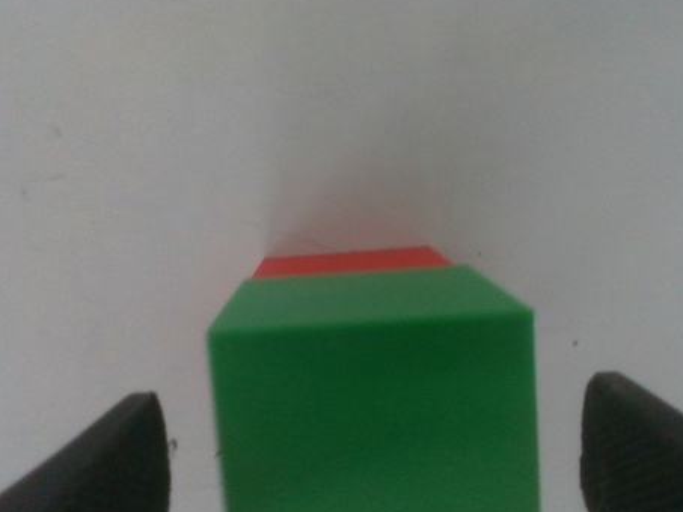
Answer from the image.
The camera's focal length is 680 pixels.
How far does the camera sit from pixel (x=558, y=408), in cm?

The depth of pixel (x=558, y=408) is 19.9 cm.

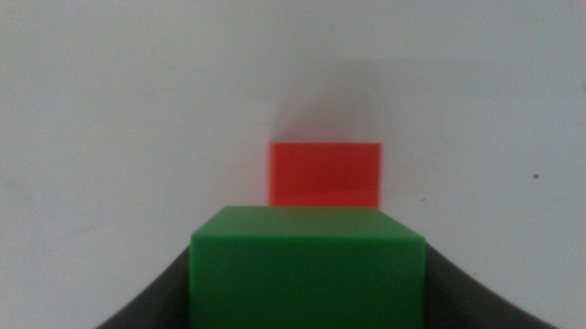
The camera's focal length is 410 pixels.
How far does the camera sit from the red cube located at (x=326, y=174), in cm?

The depth of the red cube located at (x=326, y=174) is 19.3 cm.

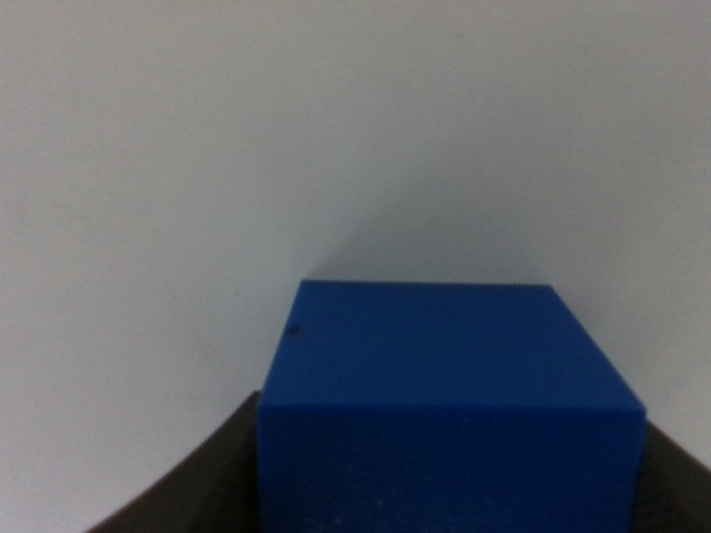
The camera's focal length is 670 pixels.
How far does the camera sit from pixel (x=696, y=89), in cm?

The depth of pixel (x=696, y=89) is 12.8 cm.

